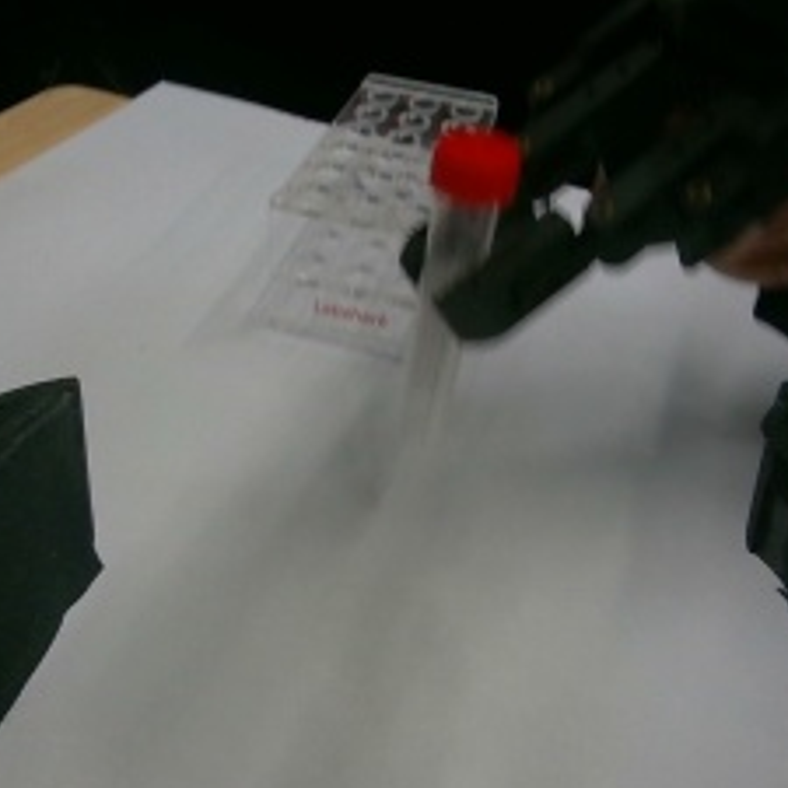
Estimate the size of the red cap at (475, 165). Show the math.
True size ≈ 2.1 cm
Edges: (431, 161), (518, 170)
Size in pixels = √((518 − 431)² + (170 − 161)²) = 87 px
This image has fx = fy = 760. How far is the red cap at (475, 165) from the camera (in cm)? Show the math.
Distance from the camera = focal length × true size / size in pixels = 760 × 2.1 / 87 = 18.3 cm
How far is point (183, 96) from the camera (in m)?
0.576
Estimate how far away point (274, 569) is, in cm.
28.1
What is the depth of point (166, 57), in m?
1.346
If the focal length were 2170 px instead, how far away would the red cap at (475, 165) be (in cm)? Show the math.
Distance from the camera = focal length × true size / size in pixels = 2170 × 2.1 / 87 = 52.4 cm
